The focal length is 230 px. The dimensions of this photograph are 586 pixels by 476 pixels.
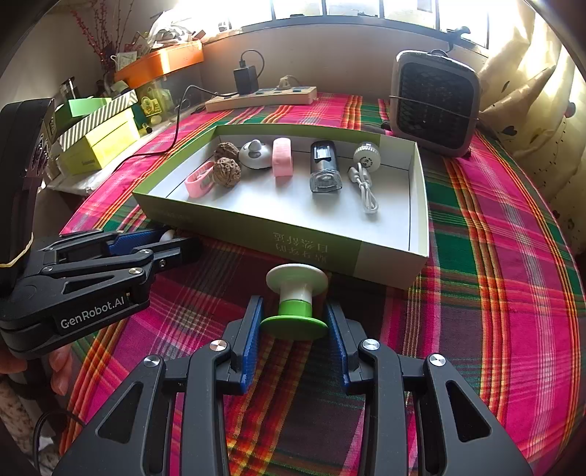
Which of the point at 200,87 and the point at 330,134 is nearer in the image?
the point at 330,134

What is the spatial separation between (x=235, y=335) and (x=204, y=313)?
2.28 inches

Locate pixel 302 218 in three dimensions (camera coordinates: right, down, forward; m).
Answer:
(0.009, -0.022, 0.175)

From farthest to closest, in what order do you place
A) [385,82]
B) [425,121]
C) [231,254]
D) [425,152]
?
[385,82] → [425,152] → [425,121] → [231,254]

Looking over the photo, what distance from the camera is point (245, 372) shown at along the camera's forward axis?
0.070 metres

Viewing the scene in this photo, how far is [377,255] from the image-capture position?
4.42 inches

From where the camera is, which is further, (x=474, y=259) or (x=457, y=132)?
(x=457, y=132)

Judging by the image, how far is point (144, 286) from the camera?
0.086 meters

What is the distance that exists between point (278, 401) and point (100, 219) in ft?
0.988

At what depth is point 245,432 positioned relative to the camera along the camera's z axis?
8.6cm

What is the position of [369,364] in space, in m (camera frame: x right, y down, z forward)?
(0.029, 0.043, 0.071)

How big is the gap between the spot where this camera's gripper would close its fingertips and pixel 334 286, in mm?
30

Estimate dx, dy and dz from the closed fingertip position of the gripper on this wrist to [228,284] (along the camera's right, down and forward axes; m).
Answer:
(-0.043, -0.011, 0.016)

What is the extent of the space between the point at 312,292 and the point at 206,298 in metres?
0.072

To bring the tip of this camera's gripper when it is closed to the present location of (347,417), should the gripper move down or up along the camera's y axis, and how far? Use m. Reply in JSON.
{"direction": "down", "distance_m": 0.050}

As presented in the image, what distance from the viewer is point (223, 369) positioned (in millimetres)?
69

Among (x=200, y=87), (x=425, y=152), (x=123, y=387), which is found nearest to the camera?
(x=123, y=387)

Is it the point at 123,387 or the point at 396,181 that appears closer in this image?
the point at 123,387

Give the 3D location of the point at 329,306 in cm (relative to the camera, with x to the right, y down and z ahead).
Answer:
(1.9, 3.0, 10.8)

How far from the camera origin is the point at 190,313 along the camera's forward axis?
0.133 metres

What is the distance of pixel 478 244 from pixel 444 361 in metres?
0.137

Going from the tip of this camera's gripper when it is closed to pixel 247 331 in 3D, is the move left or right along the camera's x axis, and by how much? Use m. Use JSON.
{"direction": "left", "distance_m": 0.019}

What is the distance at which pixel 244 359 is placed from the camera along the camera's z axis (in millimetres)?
73

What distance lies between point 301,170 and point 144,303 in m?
0.183

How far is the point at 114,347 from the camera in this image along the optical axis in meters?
0.116

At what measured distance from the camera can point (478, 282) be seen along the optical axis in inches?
4.79

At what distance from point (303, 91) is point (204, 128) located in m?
0.206
